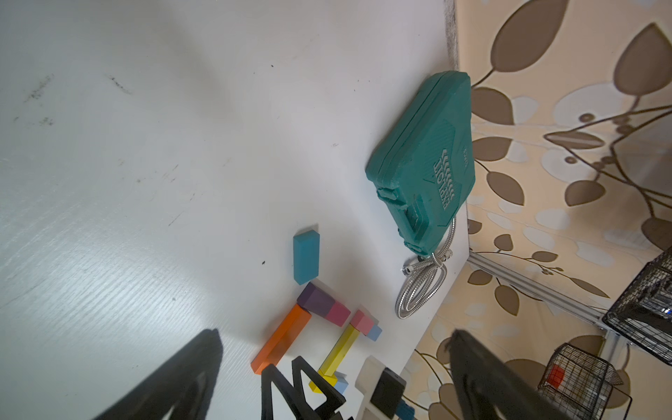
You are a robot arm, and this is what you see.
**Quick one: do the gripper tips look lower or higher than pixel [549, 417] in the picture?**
higher

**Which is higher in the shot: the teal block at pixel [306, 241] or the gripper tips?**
the teal block at pixel [306, 241]

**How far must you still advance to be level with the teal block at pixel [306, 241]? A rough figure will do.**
166mm

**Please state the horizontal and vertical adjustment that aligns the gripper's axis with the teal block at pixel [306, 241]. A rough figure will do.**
left 33mm, then down 67mm

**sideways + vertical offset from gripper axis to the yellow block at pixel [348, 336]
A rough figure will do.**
right 25mm, then down 293mm

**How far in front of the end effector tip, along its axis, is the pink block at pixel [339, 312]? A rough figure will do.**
198mm

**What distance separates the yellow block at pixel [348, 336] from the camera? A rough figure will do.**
422mm

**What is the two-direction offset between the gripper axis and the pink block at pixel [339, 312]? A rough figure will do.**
right 7mm, then down 214mm

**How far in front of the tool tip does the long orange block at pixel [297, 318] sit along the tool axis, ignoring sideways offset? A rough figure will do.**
153mm

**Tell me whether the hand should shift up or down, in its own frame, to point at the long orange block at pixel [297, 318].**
down

